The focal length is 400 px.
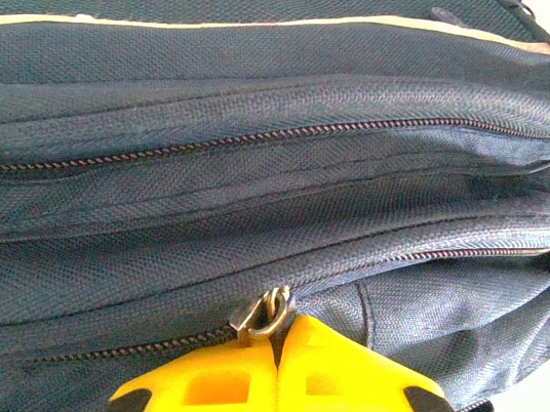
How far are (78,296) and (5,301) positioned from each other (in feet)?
0.045

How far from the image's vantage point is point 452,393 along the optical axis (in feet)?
0.417

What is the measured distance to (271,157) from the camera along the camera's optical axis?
3.81 inches

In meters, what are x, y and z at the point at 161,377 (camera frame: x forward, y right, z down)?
(0.067, -0.019, 0.029)

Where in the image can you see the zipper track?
[469,253]

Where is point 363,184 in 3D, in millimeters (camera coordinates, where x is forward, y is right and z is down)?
(107, 23, -6)

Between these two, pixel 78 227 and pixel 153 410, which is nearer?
pixel 153 410

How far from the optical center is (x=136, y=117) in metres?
0.084

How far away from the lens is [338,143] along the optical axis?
0.337 ft

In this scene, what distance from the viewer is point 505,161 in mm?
122

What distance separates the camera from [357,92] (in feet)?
0.315

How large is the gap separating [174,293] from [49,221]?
3.1 cm

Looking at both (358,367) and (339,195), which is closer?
(358,367)

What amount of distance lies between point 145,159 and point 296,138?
0.036m

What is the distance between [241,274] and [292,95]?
0.042 meters

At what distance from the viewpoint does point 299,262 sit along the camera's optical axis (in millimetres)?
93

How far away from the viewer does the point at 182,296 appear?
85 millimetres
